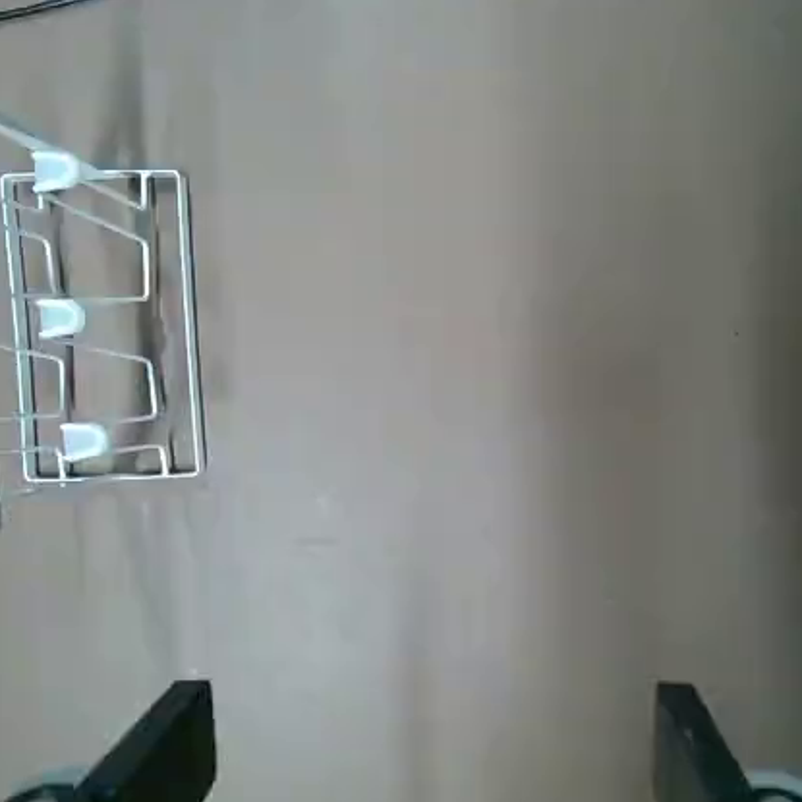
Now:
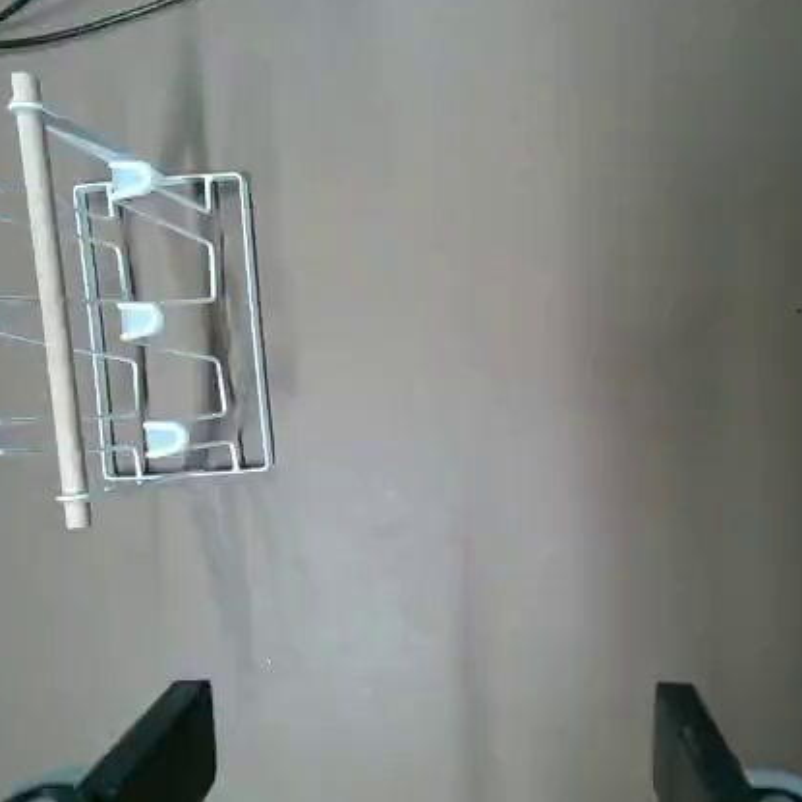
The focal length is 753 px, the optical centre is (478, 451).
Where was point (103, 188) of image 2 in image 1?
[31, 179]
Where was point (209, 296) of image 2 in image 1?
[142, 295]
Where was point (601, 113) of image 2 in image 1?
[546, 125]
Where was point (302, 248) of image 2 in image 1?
[240, 249]
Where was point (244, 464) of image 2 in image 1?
[174, 469]
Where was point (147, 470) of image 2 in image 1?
[71, 472]
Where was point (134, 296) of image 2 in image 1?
[63, 292]
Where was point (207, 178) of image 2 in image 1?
[144, 174]
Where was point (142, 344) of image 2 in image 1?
[69, 343]
